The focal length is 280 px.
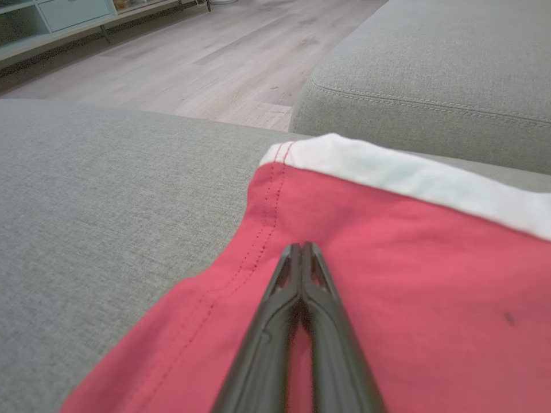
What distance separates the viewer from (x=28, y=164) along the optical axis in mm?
210

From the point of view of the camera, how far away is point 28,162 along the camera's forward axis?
213mm

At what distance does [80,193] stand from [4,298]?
0.231ft

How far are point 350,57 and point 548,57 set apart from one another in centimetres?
24.4

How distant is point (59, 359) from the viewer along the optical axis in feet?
0.32

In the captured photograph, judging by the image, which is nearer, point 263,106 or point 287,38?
point 263,106

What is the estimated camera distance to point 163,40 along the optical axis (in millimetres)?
1972

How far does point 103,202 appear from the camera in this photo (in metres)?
0.16

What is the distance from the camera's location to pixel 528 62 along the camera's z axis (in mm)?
321

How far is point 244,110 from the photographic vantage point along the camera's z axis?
111.2 cm

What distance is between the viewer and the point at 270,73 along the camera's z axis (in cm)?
137.9

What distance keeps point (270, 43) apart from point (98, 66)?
3.202 ft

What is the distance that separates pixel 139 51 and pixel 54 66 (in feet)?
1.67

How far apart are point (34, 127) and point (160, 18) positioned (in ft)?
9.22

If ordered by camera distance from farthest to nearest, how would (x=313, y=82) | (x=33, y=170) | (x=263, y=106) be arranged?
(x=263, y=106)
(x=313, y=82)
(x=33, y=170)

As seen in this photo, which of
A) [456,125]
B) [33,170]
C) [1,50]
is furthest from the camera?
[1,50]

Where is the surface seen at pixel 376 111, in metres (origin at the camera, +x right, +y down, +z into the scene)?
(0.126, -0.118, 0.353)

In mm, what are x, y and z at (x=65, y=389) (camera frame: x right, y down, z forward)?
(-67, 58, 88)

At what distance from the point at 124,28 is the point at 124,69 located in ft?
3.47

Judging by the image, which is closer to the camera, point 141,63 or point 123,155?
point 123,155

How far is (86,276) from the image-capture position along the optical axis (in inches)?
4.85

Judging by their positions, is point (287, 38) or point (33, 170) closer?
point (33, 170)

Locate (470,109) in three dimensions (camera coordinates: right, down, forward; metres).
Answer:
(0.221, -0.111, 0.310)
